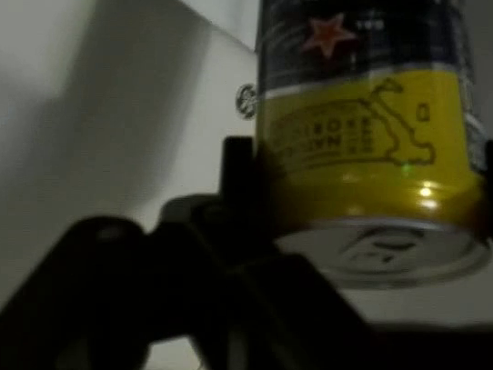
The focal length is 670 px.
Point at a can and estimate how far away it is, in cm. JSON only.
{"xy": [368, 123], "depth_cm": 14.6}
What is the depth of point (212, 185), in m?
0.301
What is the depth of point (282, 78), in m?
0.162
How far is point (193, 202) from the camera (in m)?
0.128
